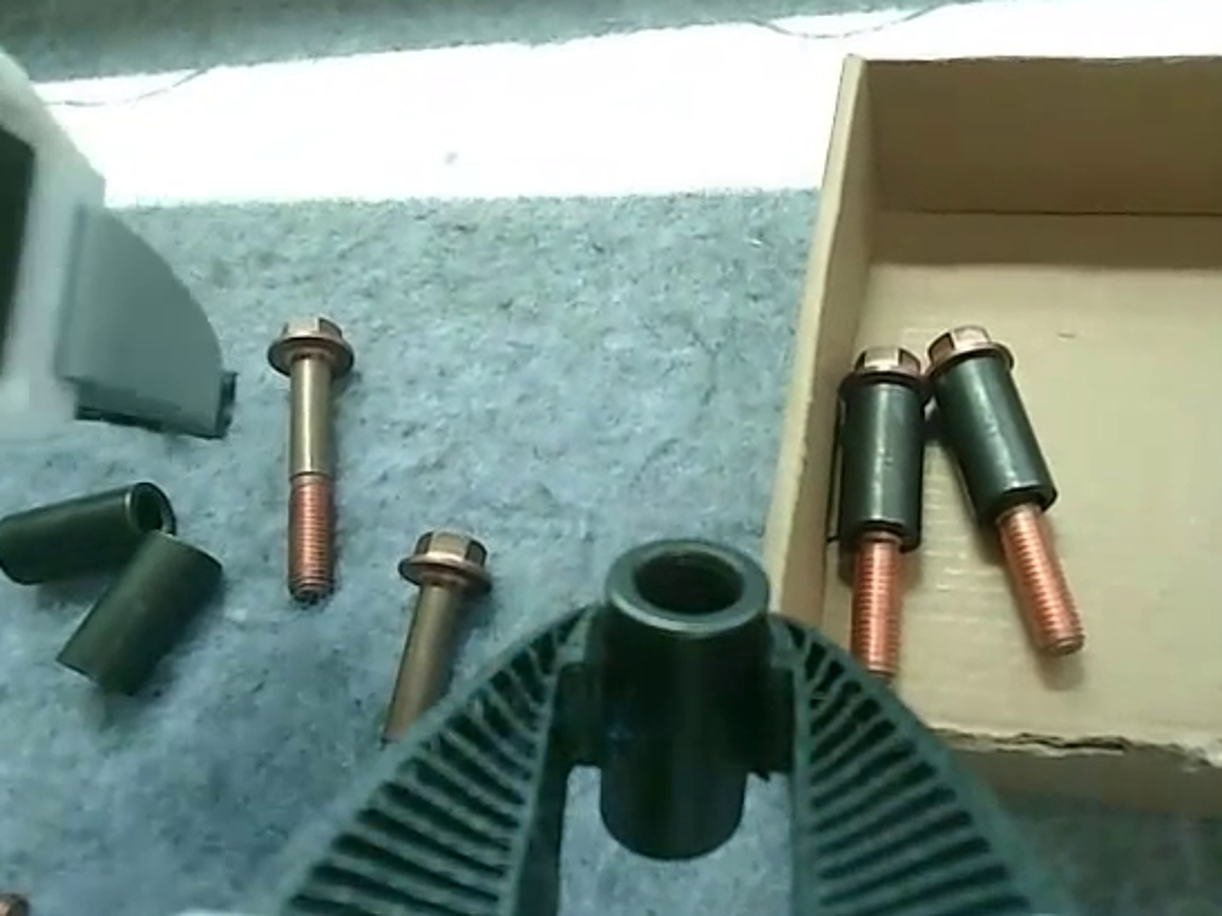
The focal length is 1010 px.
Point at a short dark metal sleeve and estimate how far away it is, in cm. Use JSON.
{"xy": [90, 535], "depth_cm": 23.7}
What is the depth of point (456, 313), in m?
0.28
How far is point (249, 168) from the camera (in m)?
0.32
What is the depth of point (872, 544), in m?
0.21
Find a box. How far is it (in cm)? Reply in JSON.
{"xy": [1187, 235], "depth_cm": 25.8}
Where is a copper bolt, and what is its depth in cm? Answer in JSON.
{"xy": [10, 910], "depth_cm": 20.1}
